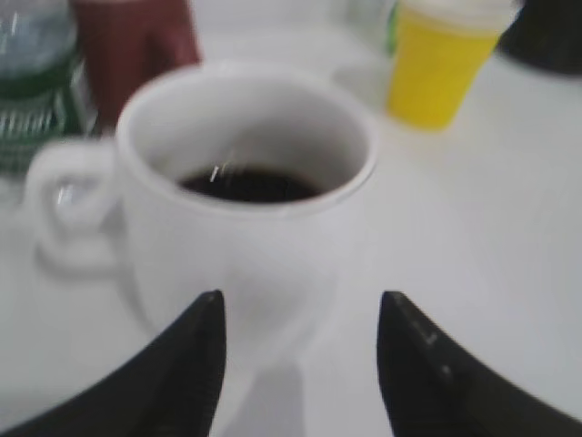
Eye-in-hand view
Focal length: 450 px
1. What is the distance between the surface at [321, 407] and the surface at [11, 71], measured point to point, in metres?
~0.169m
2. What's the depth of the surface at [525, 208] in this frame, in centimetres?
~25.9cm
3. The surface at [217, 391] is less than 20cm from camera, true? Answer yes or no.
yes
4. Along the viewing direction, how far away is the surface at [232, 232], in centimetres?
~11.8cm
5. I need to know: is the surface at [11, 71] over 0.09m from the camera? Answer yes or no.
yes
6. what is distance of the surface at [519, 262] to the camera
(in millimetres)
~228mm
